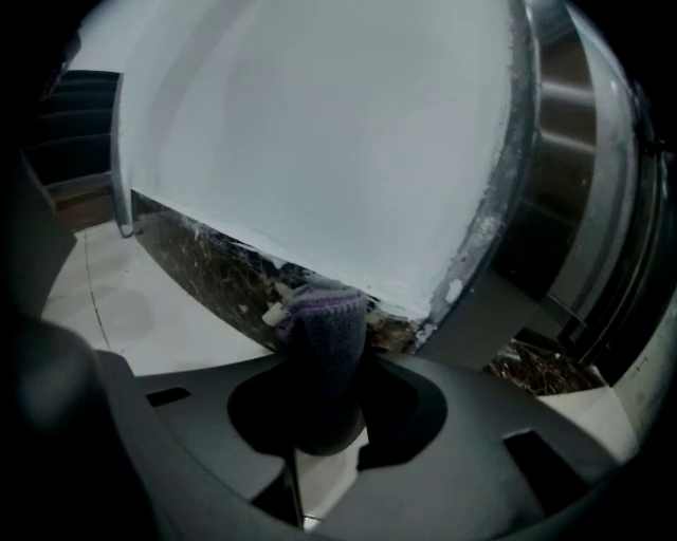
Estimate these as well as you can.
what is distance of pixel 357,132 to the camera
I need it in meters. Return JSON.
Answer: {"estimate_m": 0.083}
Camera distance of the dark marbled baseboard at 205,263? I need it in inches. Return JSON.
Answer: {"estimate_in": 5.7}
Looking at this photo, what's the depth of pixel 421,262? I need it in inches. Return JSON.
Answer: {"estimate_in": 3.8}
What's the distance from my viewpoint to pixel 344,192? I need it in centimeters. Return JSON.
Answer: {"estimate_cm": 9.7}
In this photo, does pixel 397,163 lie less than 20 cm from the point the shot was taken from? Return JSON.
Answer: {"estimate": true}
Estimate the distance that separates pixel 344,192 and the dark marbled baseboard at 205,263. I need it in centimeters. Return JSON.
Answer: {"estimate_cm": 16.3}
